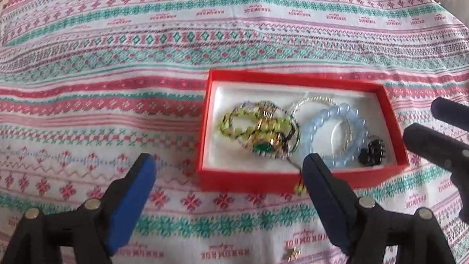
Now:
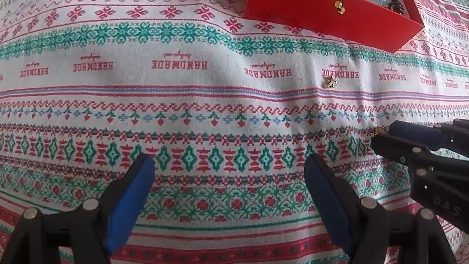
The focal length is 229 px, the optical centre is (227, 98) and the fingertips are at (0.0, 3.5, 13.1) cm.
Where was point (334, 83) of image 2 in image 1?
[297, 253]
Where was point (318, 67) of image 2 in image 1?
[279, 241]
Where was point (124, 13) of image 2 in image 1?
[84, 195]
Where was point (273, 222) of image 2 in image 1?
out of view
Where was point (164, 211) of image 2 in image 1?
out of view
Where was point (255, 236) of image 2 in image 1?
out of view
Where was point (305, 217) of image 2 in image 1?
out of view
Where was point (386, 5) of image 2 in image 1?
[365, 153]
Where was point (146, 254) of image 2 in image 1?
out of view
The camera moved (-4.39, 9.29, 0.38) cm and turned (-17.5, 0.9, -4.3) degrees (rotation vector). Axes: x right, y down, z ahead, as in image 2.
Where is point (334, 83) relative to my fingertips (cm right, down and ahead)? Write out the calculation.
Same point in image 1: (297, 253)
Lens distortion: too large to triangulate
Depth by eye ≈ 18.1 cm
Right of the camera ≈ 9.1 cm
Down from the camera ≈ -1.2 cm
From the fingertips = (right, down, depth) - fingertips = (9.1, -1.2, 18.1) - (0.0, 3.5, 13.1) = (9.1, -4.7, 5.0) cm
Is that point where the fingertips would close? no
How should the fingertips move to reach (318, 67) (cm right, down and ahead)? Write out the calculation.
Same point in image 1: (279, 241)
Lens distortion: too large to triangulate
Depth by eye ≈ 18.3 cm
Right of the camera ≈ 7.7 cm
Down from the camera ≈ -2.6 cm
From the fingertips = (right, down, depth) - fingertips = (7.7, -2.6, 18.3) - (0.0, 3.5, 13.1) = (7.7, -6.1, 5.2) cm
Is that point where the fingertips would close? no
